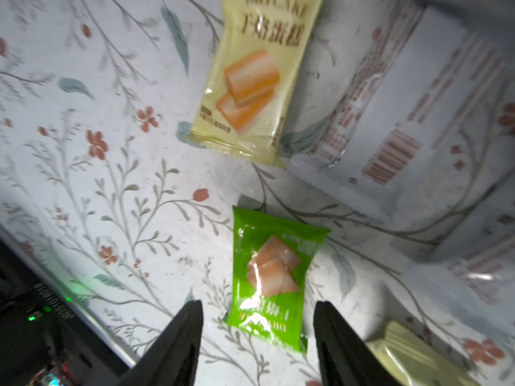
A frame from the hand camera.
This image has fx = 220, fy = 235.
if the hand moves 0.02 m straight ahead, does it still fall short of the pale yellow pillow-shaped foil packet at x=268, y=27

Yes

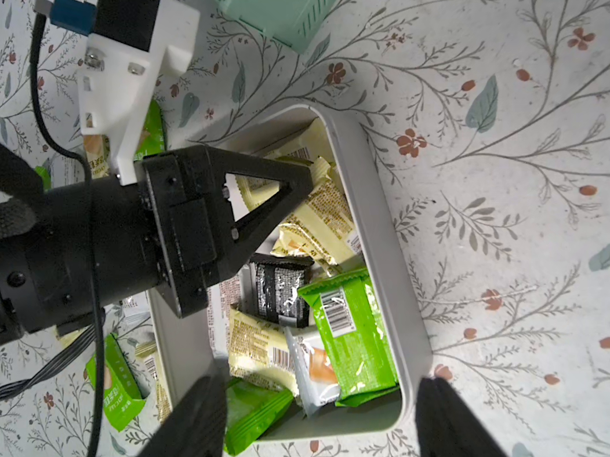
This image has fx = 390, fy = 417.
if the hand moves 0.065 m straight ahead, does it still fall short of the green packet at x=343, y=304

Yes

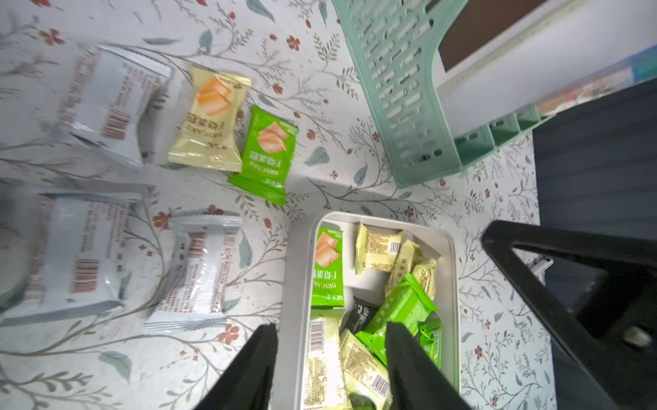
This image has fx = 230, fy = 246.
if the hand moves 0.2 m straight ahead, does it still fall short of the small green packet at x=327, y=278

No

